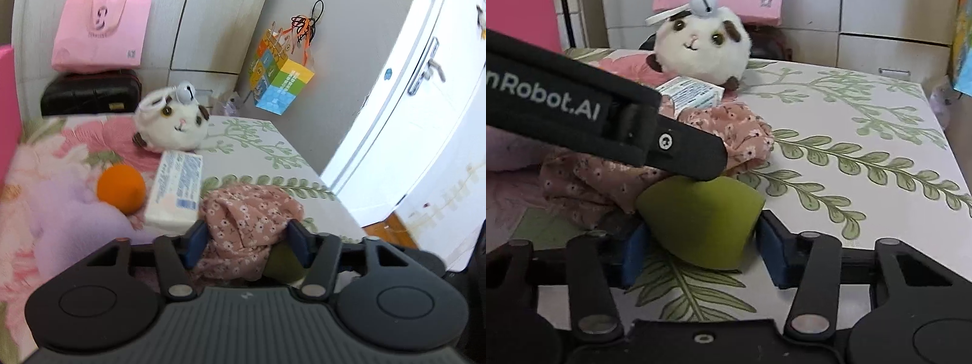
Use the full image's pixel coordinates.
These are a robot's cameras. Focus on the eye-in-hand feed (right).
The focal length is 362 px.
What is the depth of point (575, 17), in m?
1.196
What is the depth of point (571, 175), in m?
0.179
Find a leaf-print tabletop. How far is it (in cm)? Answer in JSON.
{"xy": [867, 144], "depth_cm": 22.0}
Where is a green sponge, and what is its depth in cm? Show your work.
Pixel: (705, 222)
Endpoints: (641, 194), (750, 237)
Span in pixels = √((750 - 641)² + (237 - 194)²) = 117 px
True span ≈ 4.4 cm
Depth = focal length · true span / span in pixels = 362 · 4.4 / 117 = 13.6 cm
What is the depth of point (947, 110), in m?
0.809
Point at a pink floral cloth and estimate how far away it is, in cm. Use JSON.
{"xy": [736, 130], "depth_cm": 16.5}
